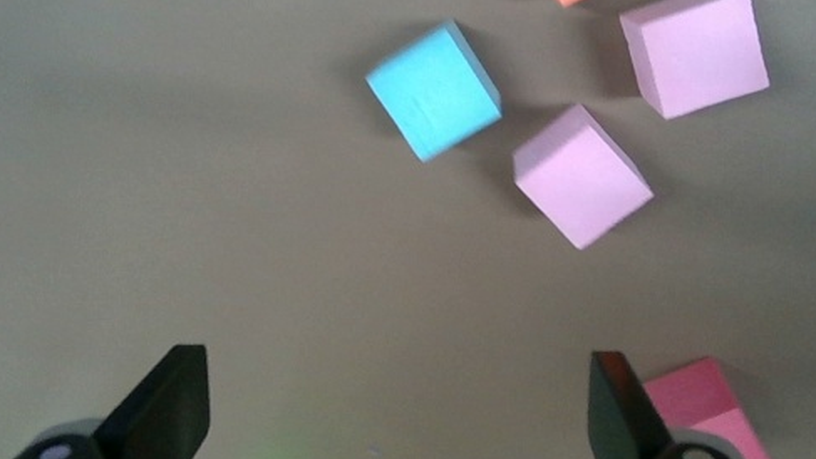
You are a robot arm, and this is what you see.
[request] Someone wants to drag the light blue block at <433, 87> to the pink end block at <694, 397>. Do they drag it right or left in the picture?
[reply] Right
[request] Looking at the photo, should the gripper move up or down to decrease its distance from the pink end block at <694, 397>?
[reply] Down
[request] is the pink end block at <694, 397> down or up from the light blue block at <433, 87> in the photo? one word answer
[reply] Down
